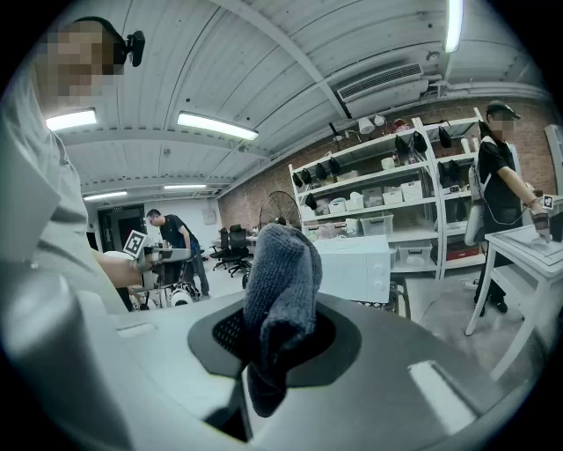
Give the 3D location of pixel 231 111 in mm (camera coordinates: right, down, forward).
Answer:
(-739, -1694, 1596)

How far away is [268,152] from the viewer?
10.263 feet

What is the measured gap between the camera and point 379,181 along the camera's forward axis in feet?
5.791

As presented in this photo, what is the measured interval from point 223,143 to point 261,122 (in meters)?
0.925

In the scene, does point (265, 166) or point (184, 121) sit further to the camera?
point (265, 166)

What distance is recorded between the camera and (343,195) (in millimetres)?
2203

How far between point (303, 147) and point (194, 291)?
11.177 ft

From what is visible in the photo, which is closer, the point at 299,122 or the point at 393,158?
the point at 393,158

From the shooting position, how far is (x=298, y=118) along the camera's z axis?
81.03 inches

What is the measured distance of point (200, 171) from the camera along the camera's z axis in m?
3.357

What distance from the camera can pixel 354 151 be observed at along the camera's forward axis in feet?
5.091

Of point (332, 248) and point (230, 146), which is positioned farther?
point (230, 146)

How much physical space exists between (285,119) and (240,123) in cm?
80.9

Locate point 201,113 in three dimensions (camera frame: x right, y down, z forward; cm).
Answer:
(-115.9, -161.7, 144.5)

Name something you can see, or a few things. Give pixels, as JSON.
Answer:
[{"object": "dark grey cloth", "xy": [282, 283]}]

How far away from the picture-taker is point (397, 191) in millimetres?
1260

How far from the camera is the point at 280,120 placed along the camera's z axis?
206.1 centimetres

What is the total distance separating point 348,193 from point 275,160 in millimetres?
1871
